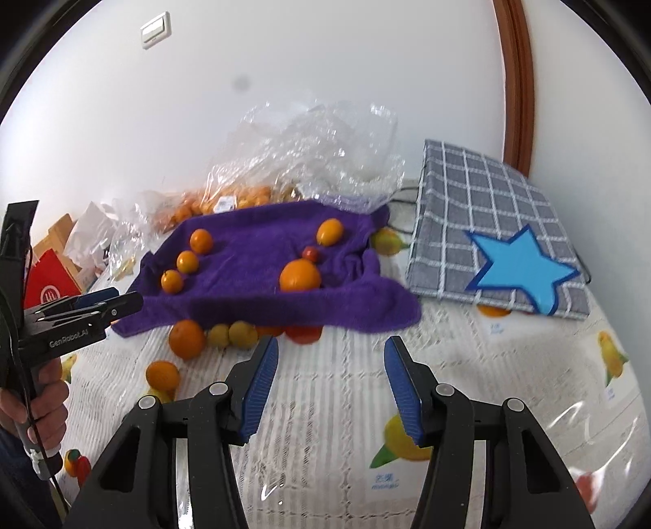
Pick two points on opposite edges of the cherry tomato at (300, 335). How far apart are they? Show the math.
Physical size ≈ 3.4 cm
Edge pixels: (287, 335), (321, 335)
Size in the image = 321 − 287 = 34 px
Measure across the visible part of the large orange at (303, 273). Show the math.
Physical size ≈ 4.1 cm
Edge pixels: (280, 275), (319, 273)
Size in the image = √((319 − 280)² + (275 − 273)²) = 39 px
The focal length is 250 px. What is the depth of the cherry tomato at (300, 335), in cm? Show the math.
Distance from the camera = focal length × physical size ÷ size in the image = 250 × 3.4 ÷ 34 = 25.0 cm
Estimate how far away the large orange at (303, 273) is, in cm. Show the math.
Distance from the camera = focal length × physical size ÷ size in the image = 250 × 4.1 ÷ 39 = 26.3 cm
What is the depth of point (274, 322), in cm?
24.3
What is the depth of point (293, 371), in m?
0.207
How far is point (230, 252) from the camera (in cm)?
35.8
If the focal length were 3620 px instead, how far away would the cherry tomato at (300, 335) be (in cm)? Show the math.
Distance from the camera = focal length × physical size ÷ size in the image = 3620 × 3.4 ÷ 34 = 362.0 cm
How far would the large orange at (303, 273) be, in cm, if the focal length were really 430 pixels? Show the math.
Distance from the camera = focal length × physical size ÷ size in the image = 430 × 4.1 ÷ 39 = 45.2 cm
